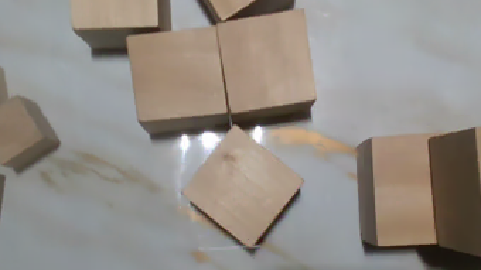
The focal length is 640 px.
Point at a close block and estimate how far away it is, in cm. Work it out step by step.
Position in the image: (244, 185)
Opposite edges: (208, 159), (277, 215)
Span in the image = sqrt((277 - 208)^2 + (215 - 159)^2) = 89 px
Physical span: about 4.8 cm
Depth = focal length * physical span / span in the image = 640 * 4.8 / 89 = 34.5 cm
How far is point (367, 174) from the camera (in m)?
0.348
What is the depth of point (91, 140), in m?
0.391
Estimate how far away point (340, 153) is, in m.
0.387
